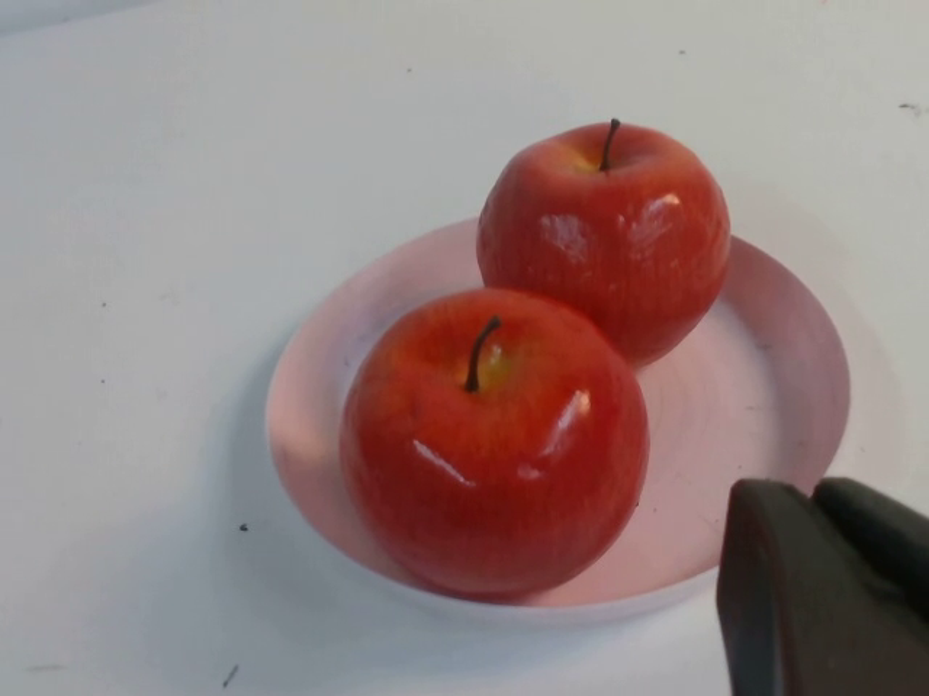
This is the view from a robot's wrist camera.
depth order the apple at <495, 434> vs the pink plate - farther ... the pink plate
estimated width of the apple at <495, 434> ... 8.1 cm
